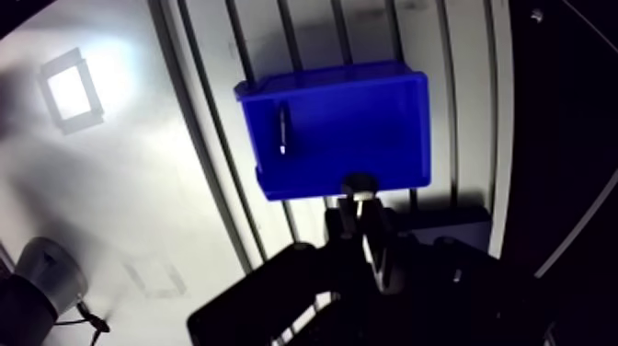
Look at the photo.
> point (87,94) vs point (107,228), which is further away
point (107,228)
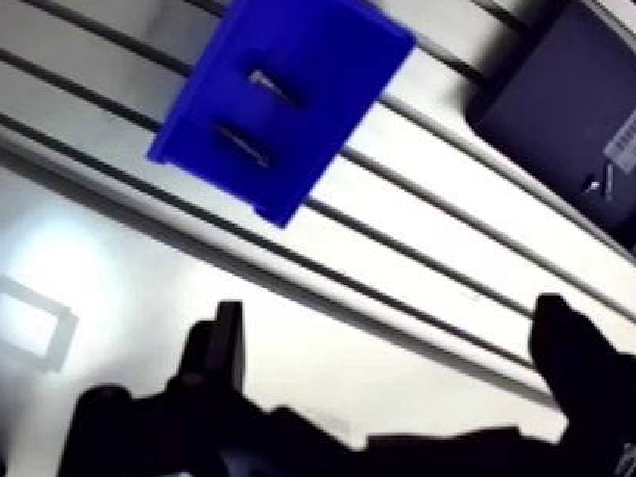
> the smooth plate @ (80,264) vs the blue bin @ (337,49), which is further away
smooth plate
